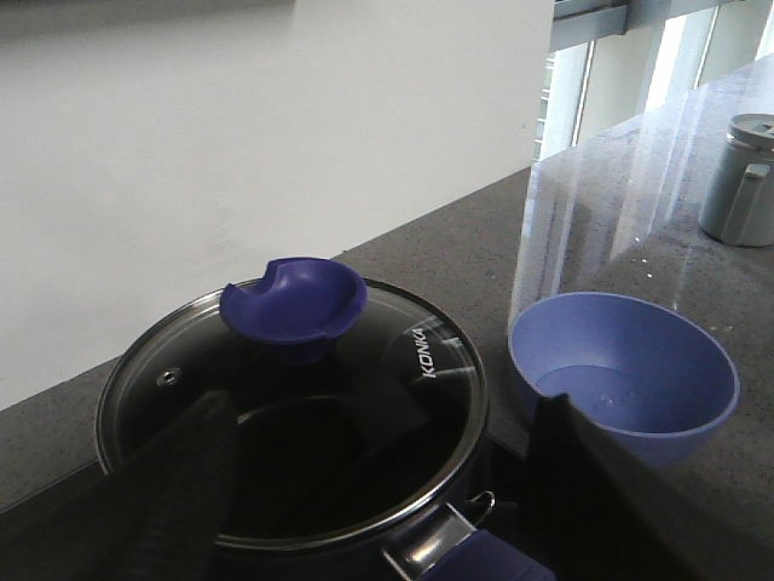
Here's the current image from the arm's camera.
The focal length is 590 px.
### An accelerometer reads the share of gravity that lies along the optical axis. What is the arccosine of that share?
Around 55°.

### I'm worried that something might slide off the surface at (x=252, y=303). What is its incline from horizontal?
Around 23°.

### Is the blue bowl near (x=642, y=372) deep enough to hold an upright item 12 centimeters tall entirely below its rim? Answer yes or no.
No.

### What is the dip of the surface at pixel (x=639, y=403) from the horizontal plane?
Around 10°.

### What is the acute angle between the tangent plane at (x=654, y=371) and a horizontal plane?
Around 62°.

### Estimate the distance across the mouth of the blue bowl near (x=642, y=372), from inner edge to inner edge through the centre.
Around 14 centimeters.

